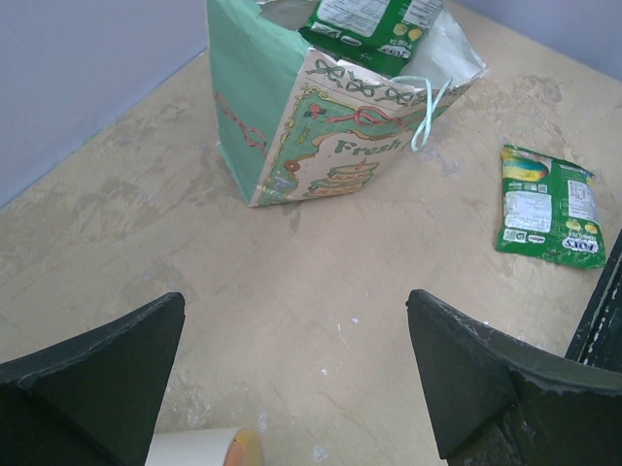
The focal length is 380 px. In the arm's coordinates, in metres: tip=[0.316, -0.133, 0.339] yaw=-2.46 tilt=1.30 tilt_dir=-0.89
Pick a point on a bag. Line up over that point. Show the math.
Bag: at (312, 125)
Going straight down, the gripper lands at: (305, 382)
Gap right in the image ≈ 0.008 m
Gap up in the image ≈ 0.220 m
Image right, in the arm's axes = (cos(yaw), sin(yaw)) = (cos(-2.46), sin(-2.46)) = (-0.777, -0.630)
Image up, in the arm's axes = (-sin(yaw), cos(yaw)) = (0.630, -0.777)
Move = gap right · image right + gap up · image up = 0.008 · (-0.777, -0.630) + 0.220 · (0.630, -0.777) = (0.132, -0.176) m
New position = tip + move = (0.316, -0.133) + (0.132, -0.176) = (0.448, -0.309) m
Length of the move = √(0.132² + (-0.176)²) = 0.220 m
Lined up to begin with (within 0.02 m)? 0.220 ≥ 0.02, so no
